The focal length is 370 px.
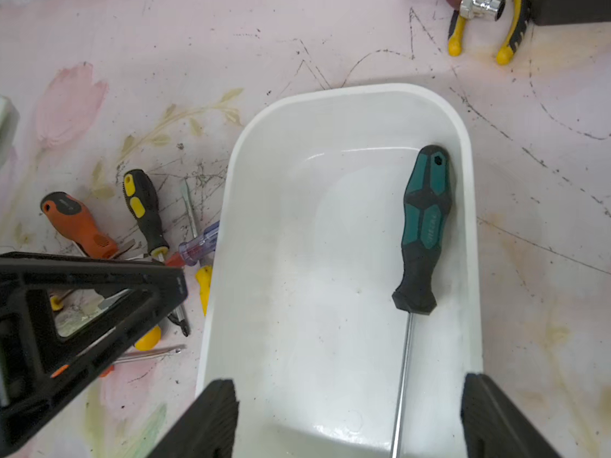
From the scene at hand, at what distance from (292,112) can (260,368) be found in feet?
0.586

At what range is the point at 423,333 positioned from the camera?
253 mm

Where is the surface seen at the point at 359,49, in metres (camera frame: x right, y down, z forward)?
(0.050, -0.155, 0.320)

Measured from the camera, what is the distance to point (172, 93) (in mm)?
403

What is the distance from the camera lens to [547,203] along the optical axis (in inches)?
9.32

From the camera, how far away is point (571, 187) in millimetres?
233

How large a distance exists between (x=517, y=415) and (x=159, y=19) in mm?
502

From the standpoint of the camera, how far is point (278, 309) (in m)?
0.299

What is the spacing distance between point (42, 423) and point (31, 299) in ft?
0.146

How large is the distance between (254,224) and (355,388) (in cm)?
13.2

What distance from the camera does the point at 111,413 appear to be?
348 mm

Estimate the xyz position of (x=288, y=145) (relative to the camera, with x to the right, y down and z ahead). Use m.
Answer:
(-0.013, -0.064, 0.295)

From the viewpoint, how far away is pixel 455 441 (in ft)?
0.767

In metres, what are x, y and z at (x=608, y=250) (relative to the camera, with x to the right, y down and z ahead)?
(0.196, 0.013, 0.219)

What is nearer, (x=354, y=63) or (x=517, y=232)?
(x=517, y=232)

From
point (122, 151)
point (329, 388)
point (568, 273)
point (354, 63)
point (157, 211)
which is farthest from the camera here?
point (122, 151)

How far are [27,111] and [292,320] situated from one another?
17.64 inches

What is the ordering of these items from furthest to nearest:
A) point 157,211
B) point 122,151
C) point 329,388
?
point 122,151
point 157,211
point 329,388

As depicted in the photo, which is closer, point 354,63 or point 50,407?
point 50,407

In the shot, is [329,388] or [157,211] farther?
[157,211]

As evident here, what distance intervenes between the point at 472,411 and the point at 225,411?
61 millimetres

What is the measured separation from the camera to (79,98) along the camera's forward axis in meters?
0.462

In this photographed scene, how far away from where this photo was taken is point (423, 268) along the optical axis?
0.780ft
